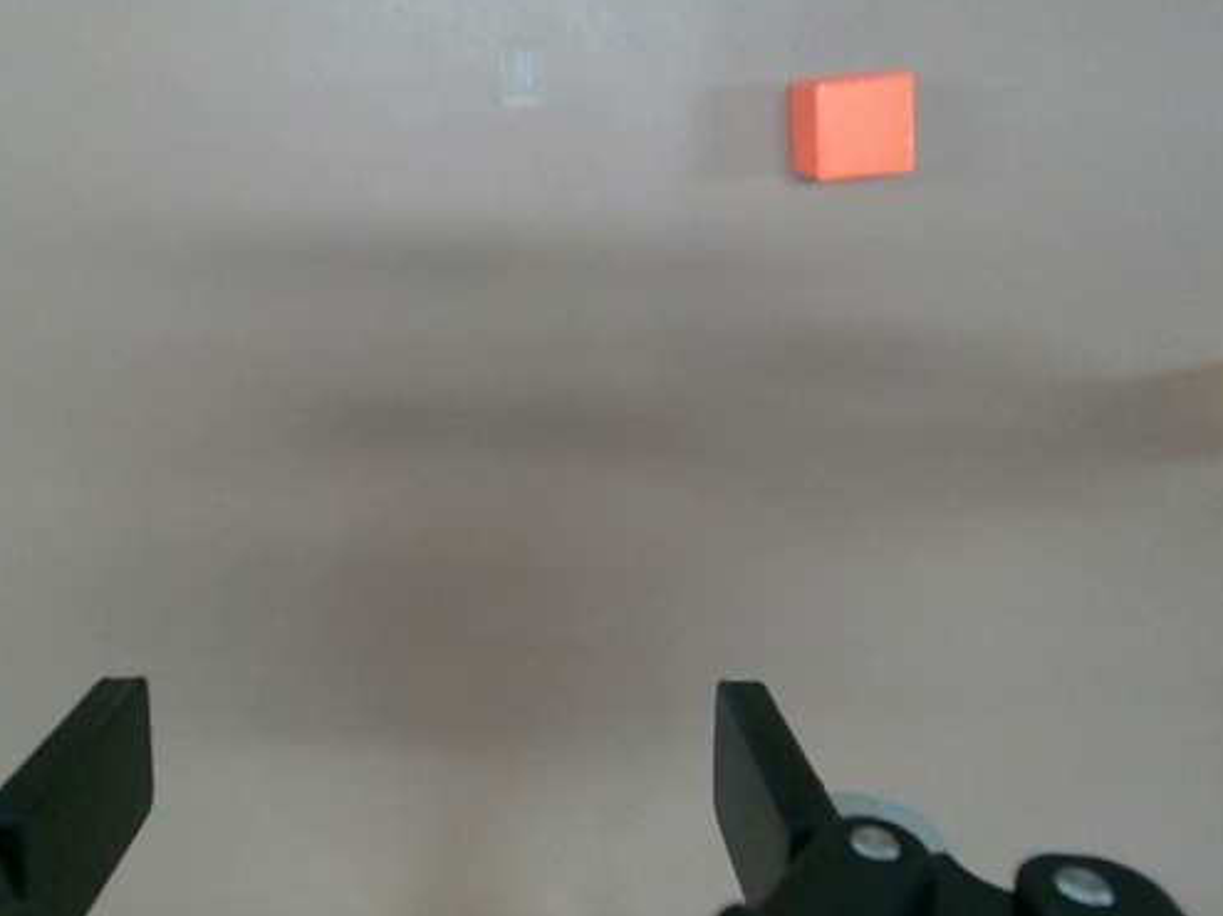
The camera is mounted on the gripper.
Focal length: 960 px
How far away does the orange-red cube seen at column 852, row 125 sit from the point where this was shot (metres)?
0.490
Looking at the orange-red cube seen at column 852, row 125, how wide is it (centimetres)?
6.0
